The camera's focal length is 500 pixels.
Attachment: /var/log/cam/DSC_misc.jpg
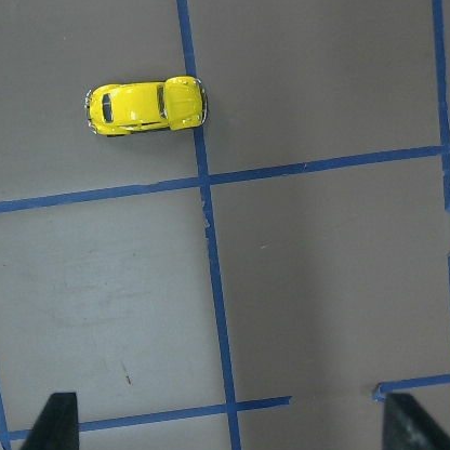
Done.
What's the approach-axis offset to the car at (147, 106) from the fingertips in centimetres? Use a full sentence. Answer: In the pointing direction, the distance still to close between the jaws and the car at (147, 106) is 30.7 cm.
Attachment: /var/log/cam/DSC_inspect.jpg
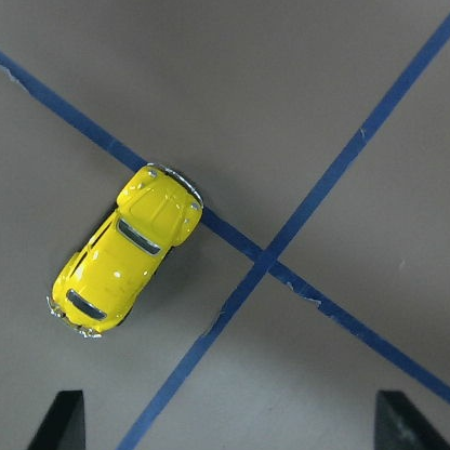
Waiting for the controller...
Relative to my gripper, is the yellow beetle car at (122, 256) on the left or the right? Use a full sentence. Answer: The side of the gripper that the yellow beetle car at (122, 256) is on is the left.
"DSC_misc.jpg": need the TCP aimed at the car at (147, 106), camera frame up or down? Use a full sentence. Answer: Pointing the TCP at the car at (147, 106) means moving it in the image up.
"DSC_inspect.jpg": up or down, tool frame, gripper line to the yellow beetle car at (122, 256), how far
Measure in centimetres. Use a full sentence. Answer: According to the wrist camera, the yellow beetle car at (122, 256) sits relative to the claw's center line at 2.6 cm up.
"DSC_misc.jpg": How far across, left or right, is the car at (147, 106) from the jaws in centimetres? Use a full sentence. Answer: The left-right offset of the car at (147, 106) with respect to the end effector is 5.1 cm left.
